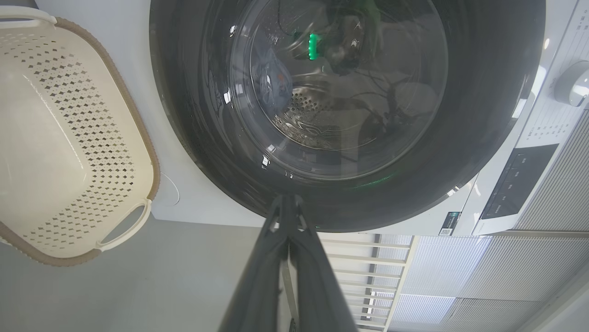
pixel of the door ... (483,91)
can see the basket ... 1
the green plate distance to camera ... not in view
